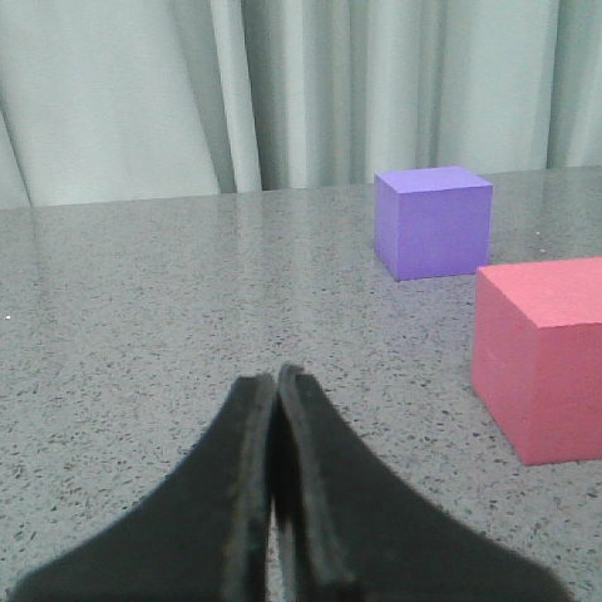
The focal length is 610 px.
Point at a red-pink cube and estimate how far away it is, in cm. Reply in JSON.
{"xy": [573, 355], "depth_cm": 21.7}
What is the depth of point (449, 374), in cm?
29.5
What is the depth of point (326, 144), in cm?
67.0
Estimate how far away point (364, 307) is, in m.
0.370
